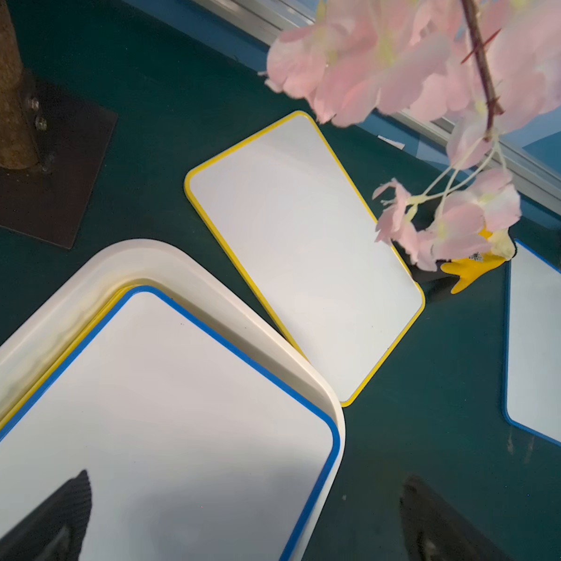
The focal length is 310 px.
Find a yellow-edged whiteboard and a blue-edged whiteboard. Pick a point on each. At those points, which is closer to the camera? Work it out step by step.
Yellow-edged whiteboard: pixel (305, 253), depth: about 36.9 cm
Blue-edged whiteboard: pixel (545, 349), depth: about 51.5 cm
Comparison: 36.9 < 51.5
Closer to the camera: yellow-edged whiteboard
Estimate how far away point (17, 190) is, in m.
0.27
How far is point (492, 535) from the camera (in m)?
0.40
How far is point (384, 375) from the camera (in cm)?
38.2
